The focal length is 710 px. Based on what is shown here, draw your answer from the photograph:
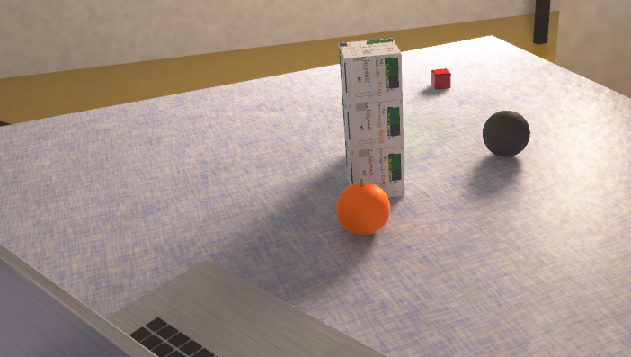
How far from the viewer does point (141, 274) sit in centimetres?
82.5

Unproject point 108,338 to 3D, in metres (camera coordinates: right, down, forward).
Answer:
(-0.107, 0.083, 0.369)

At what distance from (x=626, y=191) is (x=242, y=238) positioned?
497 millimetres

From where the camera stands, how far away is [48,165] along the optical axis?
1115 millimetres

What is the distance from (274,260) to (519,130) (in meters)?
0.397

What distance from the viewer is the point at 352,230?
844 mm

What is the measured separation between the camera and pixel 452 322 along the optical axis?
0.703 metres

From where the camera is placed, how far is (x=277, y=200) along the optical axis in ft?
3.134

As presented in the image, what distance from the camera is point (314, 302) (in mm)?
751

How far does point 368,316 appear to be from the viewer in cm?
72.3

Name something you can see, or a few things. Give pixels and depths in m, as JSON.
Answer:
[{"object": "box", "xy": [373, 113], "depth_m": 0.881}, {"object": "ball", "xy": [506, 133], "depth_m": 0.976}, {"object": "cube", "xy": [440, 78], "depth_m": 1.267}]

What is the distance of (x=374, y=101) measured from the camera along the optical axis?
874mm

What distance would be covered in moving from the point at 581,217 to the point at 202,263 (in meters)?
0.460

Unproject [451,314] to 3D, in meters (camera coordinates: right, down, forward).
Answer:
(0.139, 0.138, 0.714)

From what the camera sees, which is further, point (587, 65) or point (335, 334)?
point (587, 65)

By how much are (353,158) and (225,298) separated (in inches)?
10.32

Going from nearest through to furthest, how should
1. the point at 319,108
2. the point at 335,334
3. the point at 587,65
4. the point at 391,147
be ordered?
1. the point at 335,334
2. the point at 391,147
3. the point at 319,108
4. the point at 587,65
